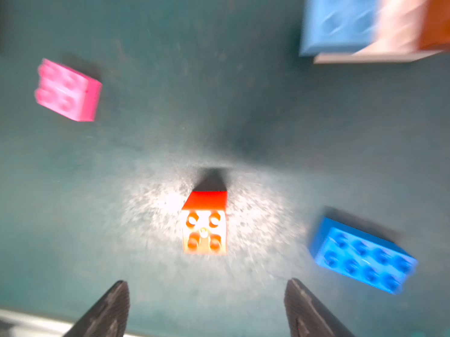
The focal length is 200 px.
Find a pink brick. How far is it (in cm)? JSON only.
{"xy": [67, 92], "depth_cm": 16.4}
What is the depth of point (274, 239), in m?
0.189
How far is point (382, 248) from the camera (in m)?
0.158
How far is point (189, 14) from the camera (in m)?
0.158
